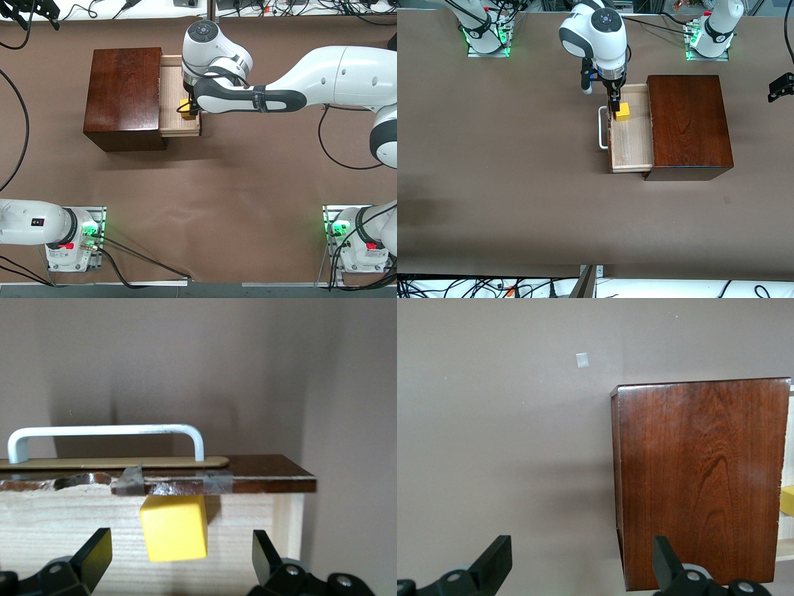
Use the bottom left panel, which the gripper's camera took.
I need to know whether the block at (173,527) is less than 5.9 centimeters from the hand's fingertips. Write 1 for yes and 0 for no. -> 1
